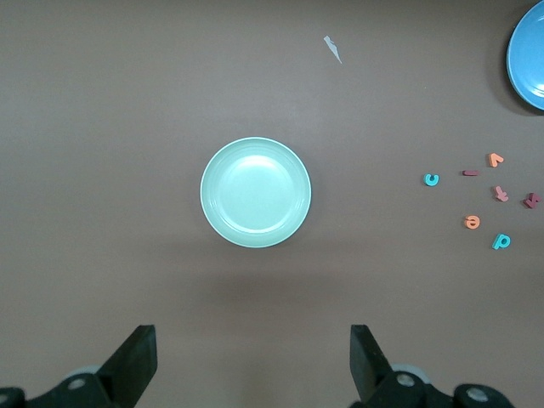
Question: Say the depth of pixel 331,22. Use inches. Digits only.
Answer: 23

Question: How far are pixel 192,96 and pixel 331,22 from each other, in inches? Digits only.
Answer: 11

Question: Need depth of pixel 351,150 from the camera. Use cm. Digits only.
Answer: 61

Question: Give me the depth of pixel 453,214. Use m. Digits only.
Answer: 0.62

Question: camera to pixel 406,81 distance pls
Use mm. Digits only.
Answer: 593

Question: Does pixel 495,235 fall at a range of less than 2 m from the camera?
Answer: yes

